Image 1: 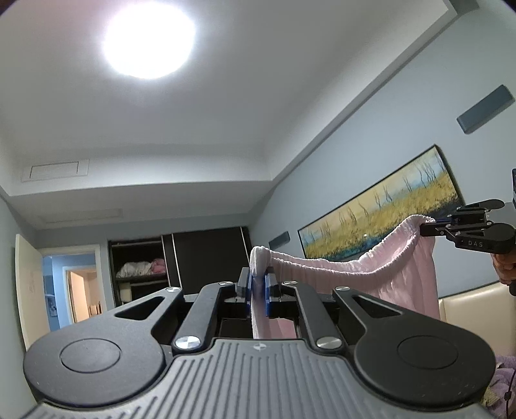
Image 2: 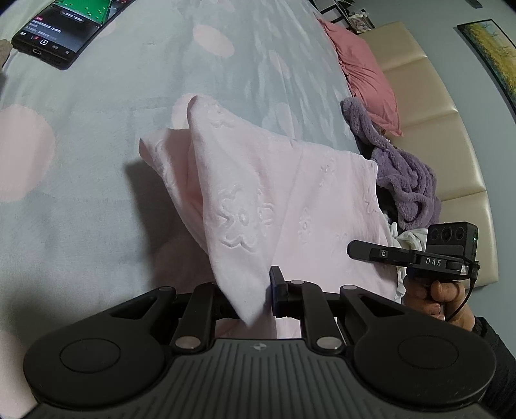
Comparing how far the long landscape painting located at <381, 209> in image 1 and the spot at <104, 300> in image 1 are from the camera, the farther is the spot at <104, 300> in image 1.
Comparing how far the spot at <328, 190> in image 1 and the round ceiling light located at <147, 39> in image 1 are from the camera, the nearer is the round ceiling light located at <147, 39> in image 1.
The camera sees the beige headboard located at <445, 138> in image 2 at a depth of 0.97m.
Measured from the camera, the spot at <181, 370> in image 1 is 0.05m away.
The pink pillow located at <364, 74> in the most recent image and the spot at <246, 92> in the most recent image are 0.97m apart.
